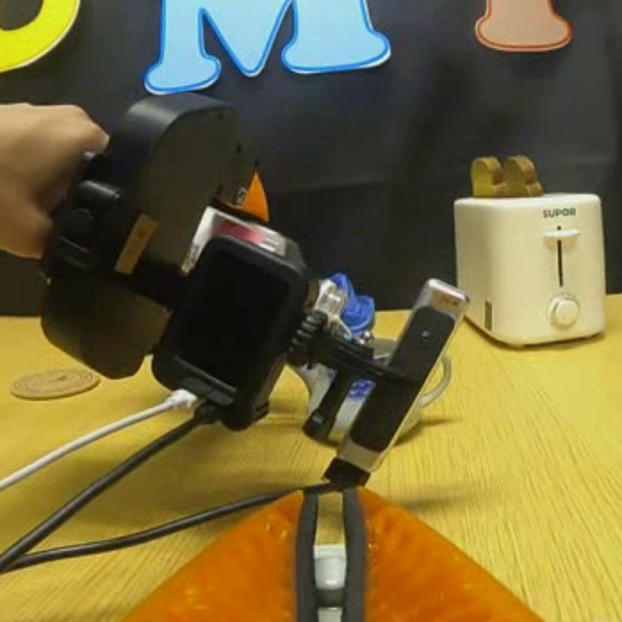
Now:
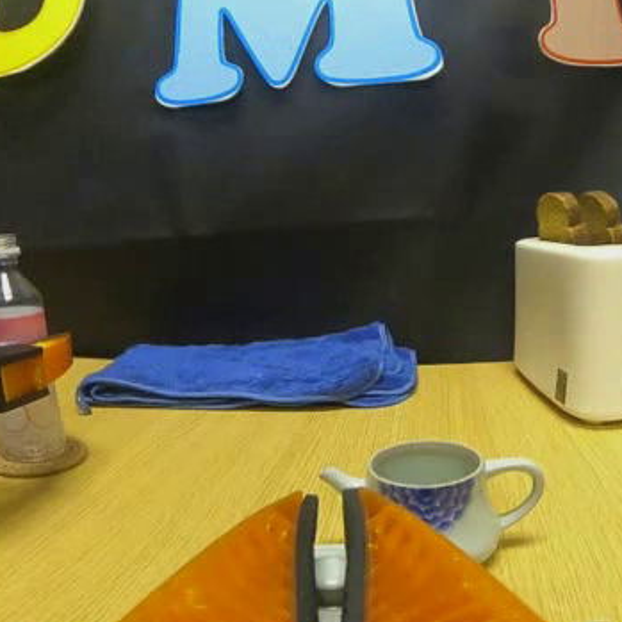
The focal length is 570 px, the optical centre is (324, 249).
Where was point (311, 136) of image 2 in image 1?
[278, 116]
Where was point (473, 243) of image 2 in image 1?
[419, 203]
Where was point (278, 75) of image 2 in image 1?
[251, 65]
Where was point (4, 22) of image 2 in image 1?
[6, 21]
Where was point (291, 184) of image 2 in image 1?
[263, 157]
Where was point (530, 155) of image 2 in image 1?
[467, 128]
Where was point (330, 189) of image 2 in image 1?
[296, 161]
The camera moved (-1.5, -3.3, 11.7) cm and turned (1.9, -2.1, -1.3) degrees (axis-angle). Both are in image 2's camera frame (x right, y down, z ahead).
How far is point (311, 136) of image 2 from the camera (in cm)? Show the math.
Same point in image 1: (278, 116)
Lens distortion: too large to triangulate
Depth by eye: about 66.0 cm
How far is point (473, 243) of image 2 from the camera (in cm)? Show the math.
Same point in image 1: (419, 203)
Lens distortion: too large to triangulate
Depth by eye: about 65.4 cm
